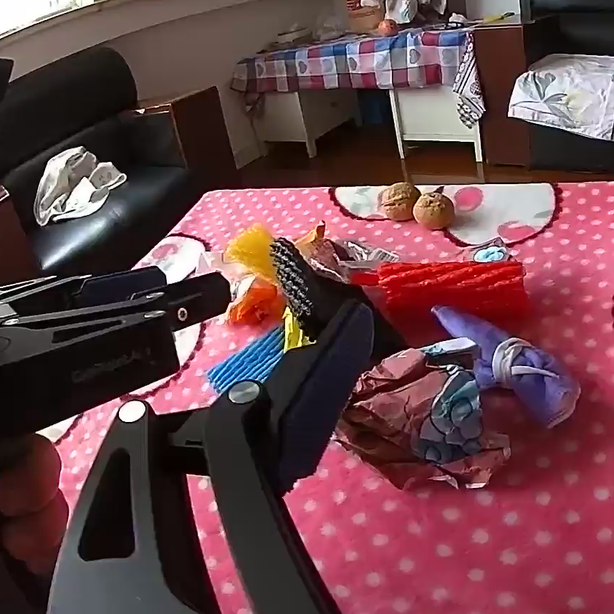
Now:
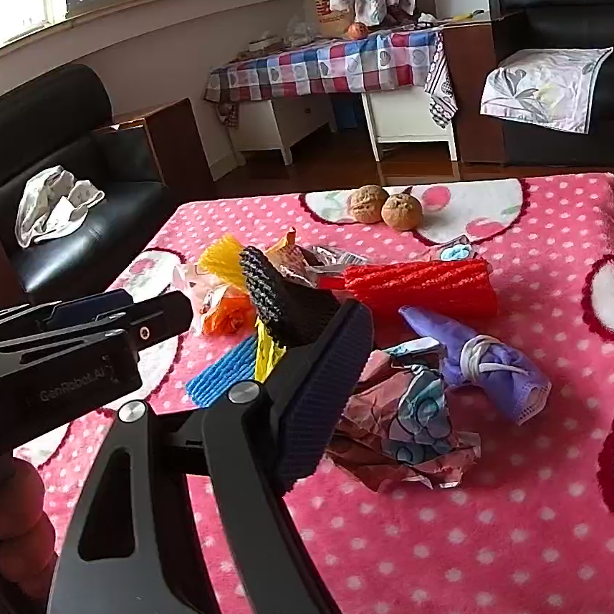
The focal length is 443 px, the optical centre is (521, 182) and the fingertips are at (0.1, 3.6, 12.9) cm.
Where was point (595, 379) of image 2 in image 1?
out of view
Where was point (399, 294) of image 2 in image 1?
[433, 293]
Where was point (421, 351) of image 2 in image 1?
[456, 351]
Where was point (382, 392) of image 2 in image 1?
[416, 390]
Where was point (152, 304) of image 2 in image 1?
[189, 285]
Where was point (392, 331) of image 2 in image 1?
[424, 330]
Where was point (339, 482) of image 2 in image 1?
[363, 478]
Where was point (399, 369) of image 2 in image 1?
[434, 368]
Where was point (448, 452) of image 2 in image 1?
[476, 453]
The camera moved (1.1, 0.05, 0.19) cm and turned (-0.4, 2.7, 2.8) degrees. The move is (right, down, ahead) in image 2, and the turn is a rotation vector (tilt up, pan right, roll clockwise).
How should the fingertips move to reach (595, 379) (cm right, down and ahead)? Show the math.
Match in image 1: out of view, so can't triangulate
Estimated depth ~ 22.4 cm
Right of the camera ~ 4.1 cm
Down from the camera ~ 10.8 cm
Offset = (right, down, depth) - fingertips = (4.1, 10.8, 22.4) - (0.1, 3.6, 12.9) = (4.0, 7.2, 9.5) cm
Between the fingers? no
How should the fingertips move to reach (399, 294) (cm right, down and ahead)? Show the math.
Match in image 1: (433, 293)
Lens distortion: too large to triangulate
Estimated depth ~ 24.5 cm
Right of the camera ~ -7.1 cm
Down from the camera ~ 6.5 cm
Offset = (right, down, depth) - fingertips = (-7.1, 6.5, 24.5) - (0.1, 3.6, 12.9) = (-7.2, 2.9, 11.6) cm
Between the fingers? no
